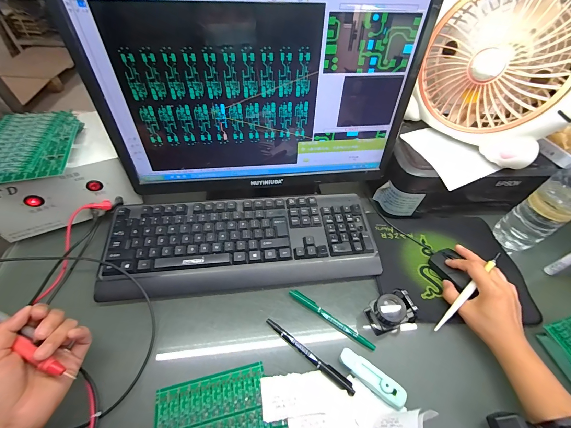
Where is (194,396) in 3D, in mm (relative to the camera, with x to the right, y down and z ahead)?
(-85, 169, 239)

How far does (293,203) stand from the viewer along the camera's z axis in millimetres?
466

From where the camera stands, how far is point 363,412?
30.5 centimetres

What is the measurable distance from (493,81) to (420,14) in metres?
0.152

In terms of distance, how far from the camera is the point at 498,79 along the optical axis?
36.9cm

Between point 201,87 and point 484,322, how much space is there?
49.7 centimetres

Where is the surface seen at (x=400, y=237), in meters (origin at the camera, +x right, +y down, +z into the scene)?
(0.215, 0.045, 0.483)

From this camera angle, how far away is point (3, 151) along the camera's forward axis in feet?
1.192

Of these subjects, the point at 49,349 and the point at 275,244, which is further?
the point at 275,244

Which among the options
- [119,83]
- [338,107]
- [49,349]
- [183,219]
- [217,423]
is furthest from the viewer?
[183,219]

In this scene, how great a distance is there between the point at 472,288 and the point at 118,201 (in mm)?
588

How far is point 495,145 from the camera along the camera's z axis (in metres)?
0.413

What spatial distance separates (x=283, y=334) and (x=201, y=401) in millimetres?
144

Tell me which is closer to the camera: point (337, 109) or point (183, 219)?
point (337, 109)

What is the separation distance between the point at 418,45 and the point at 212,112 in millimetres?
290

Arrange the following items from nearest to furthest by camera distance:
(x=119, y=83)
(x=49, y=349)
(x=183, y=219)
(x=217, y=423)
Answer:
1. (x=217, y=423)
2. (x=49, y=349)
3. (x=119, y=83)
4. (x=183, y=219)

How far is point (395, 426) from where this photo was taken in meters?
0.274

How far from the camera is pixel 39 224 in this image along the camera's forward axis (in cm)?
42.0

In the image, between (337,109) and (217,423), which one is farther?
(337,109)

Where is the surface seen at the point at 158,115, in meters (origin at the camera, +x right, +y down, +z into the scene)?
(-0.176, -0.136, 0.357)

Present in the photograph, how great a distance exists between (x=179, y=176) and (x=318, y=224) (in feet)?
0.807

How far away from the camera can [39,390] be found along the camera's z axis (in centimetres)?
25.6

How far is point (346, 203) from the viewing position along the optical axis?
1.566ft
